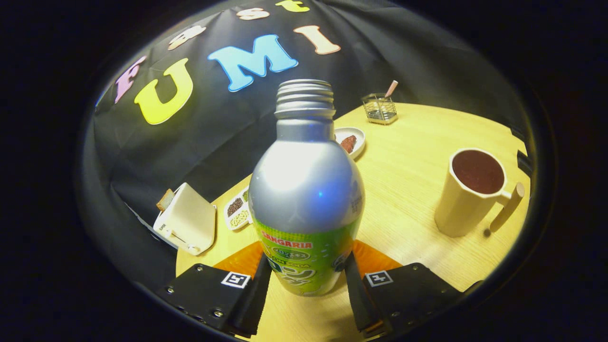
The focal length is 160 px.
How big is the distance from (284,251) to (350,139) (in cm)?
37.1

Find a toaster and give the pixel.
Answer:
(188, 218)

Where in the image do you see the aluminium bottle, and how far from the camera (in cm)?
[306,190], 6.5 cm

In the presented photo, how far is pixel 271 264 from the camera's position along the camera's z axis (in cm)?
9.7

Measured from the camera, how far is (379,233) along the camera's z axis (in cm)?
17.8

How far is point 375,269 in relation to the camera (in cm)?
8.0

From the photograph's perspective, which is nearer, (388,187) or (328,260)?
(328,260)

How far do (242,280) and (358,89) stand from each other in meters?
0.90

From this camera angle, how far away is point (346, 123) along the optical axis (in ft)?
1.83

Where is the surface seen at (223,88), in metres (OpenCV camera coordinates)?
(-0.313, -0.375, 0.419)

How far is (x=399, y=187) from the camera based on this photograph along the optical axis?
8.68 inches

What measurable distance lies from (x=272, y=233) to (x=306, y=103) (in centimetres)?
7.4

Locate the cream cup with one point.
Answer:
(470, 193)

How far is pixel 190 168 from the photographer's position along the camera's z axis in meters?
0.47

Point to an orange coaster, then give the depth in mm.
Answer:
(240, 259), 95 mm

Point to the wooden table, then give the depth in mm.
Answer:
[408, 156], 263 mm

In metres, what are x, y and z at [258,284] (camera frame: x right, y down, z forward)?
(-0.031, 0.075, 0.069)

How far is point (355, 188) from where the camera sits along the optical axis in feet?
0.24

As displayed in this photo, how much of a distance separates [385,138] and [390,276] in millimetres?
369

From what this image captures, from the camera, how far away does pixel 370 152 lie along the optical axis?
33.0cm

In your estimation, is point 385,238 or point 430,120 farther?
point 430,120

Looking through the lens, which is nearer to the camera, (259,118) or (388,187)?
(388,187)
